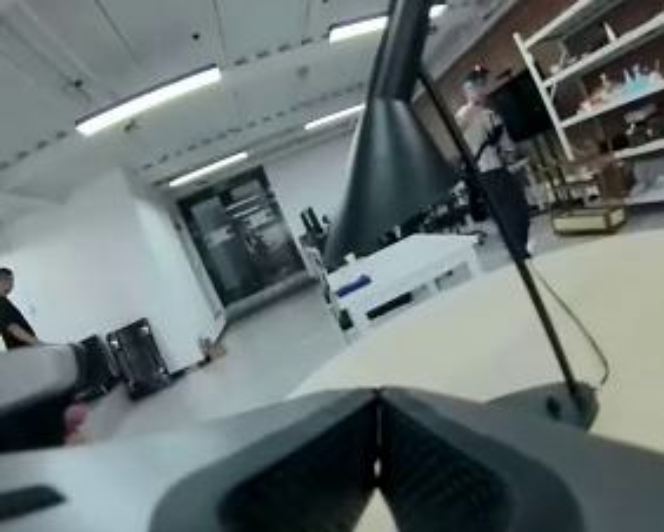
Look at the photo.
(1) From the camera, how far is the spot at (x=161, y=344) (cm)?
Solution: 440
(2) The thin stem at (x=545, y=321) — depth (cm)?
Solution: 33
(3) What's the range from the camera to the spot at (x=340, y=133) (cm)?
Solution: 476
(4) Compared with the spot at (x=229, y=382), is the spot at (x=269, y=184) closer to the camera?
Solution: no
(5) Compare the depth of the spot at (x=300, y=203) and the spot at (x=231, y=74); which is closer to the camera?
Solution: spot at (x=231, y=74)
